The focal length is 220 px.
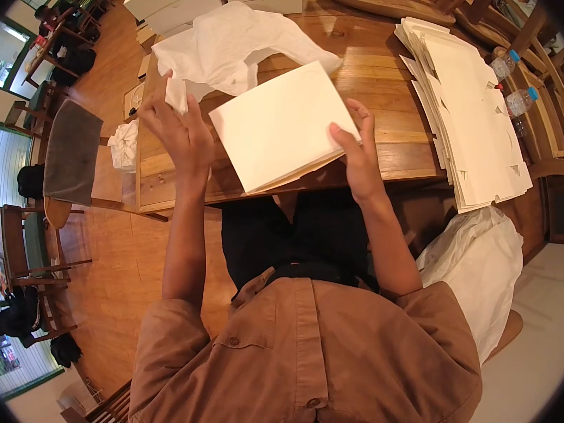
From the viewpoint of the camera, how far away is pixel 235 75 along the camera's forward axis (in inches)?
10.28

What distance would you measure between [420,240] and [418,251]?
3.6 centimetres

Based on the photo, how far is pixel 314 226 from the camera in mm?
591

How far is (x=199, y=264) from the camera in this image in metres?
0.333

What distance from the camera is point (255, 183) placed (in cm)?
26.8

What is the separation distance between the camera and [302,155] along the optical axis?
0.256 meters

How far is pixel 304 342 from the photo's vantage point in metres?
0.229

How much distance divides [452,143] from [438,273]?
0.301 meters

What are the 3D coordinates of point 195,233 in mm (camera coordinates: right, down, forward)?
(-129, 33, 308)

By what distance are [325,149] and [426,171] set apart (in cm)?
22.6

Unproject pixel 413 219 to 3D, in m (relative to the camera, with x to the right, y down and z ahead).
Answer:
(0.417, 0.025, 0.601)

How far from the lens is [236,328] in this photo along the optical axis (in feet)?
0.862

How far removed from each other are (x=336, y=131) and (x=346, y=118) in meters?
0.026

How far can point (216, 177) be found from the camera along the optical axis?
35.8cm

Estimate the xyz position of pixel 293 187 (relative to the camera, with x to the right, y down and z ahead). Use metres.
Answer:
(0.019, -0.037, 0.346)

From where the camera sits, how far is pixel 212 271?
1.127 metres

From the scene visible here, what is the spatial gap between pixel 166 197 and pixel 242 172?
0.191m

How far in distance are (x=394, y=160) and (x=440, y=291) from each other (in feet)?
0.805
